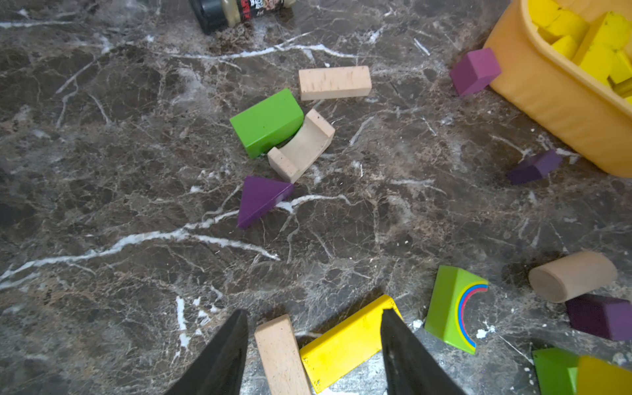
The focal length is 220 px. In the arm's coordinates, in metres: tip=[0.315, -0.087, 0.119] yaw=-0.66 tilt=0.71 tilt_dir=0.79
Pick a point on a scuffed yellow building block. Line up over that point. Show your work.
Scuffed yellow building block: pixel (350, 343)
Going straight down, the gripper lands at: (302, 284)
Error right in the image ≈ 0.039 m
Error up in the image ≈ -0.042 m
Image right, in the arm's axes = (cos(yaw), sin(yaw)) = (cos(-0.66), sin(-0.66)) = (0.790, -0.613)
Image up, in the arm's axes = (-sin(yaw), cos(yaw)) = (0.613, 0.790)
Move = error right × image right + error up × image up = 0.039 × (0.790, -0.613) + (-0.042) × (0.613, 0.790) = (0.005, -0.057) m
Goal = tip + move = (0.315, -0.087) + (0.005, -0.057) = (0.320, -0.144) m
Length of the move = √(0.005² + (-0.057)²) = 0.057 m
Lined up already (within 0.02 m)? 0.057 ≥ 0.02, so no
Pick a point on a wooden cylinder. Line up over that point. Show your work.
Wooden cylinder: pixel (571, 276)
Going straight down, the gripper lands at: (302, 284)
Error right in the image ≈ 0.240 m
Error up in the image ≈ 0.005 m
Image right, in the arm's axes = (cos(yaw), sin(yaw)) = (cos(-0.66), sin(-0.66)) = (0.790, -0.613)
Image up, in the arm's axes = (-sin(yaw), cos(yaw)) = (0.613, 0.790)
Move = error right × image right + error up × image up = 0.240 × (0.790, -0.613) + 0.005 × (0.613, 0.790) = (0.193, -0.143) m
Goal = tip + move = (0.315, -0.087) + (0.193, -0.143) = (0.508, -0.230) m
Length of the move = √(0.193² + (-0.143)²) = 0.240 m
Lined up already (within 0.02 m)? 0.240 ≥ 0.02, so no
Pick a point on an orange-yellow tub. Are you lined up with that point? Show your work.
Orange-yellow tub: pixel (551, 89)
Going straight down, the gripper lands at: (302, 284)
Error right in the image ≈ 0.241 m
Error up in the image ≈ 0.169 m
Image right, in the arm's axes = (cos(yaw), sin(yaw)) = (cos(-0.66), sin(-0.66)) = (0.790, -0.613)
Image up, in the arm's axes = (-sin(yaw), cos(yaw)) = (0.613, 0.790)
Move = error right × image right + error up × image up = 0.241 × (0.790, -0.613) + 0.169 × (0.613, 0.790) = (0.294, -0.014) m
Goal = tip + move = (0.315, -0.087) + (0.294, -0.014) = (0.609, -0.101) m
Length of the move = √(0.294² + (-0.014)²) = 0.294 m
Lined up (within 0.02 m)? 0.294 ≥ 0.02, so no
